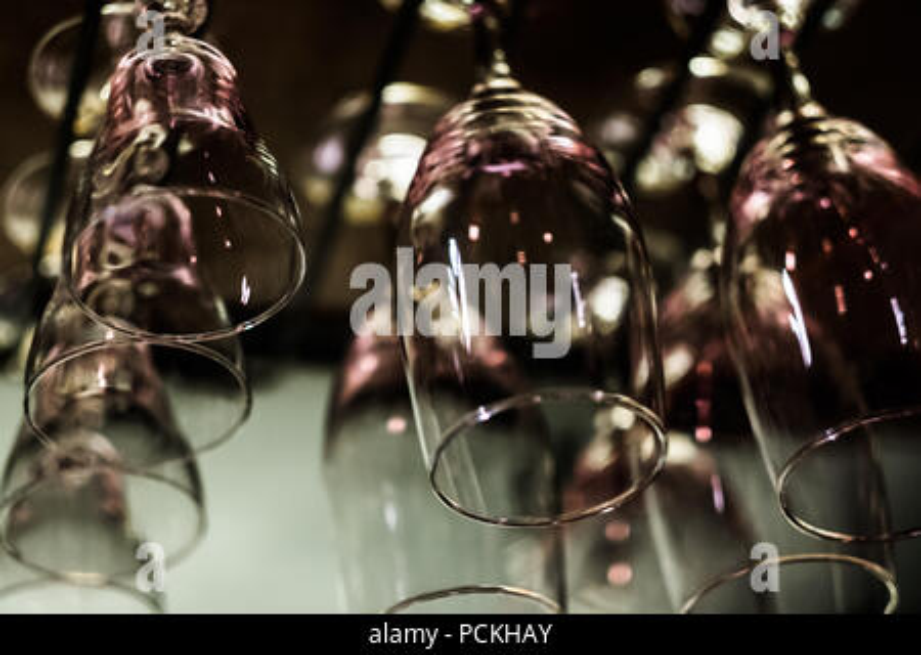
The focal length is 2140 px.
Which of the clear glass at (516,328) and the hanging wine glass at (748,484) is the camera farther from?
The hanging wine glass.
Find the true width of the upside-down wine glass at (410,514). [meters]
0.080 meters.
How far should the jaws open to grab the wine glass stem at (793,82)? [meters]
0.009 meters.
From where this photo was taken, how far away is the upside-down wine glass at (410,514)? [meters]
0.691 meters.
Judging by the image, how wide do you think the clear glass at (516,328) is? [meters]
0.064 meters.
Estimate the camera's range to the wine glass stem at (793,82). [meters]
0.633 meters.
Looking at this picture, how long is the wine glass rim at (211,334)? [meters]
0.063 meters.
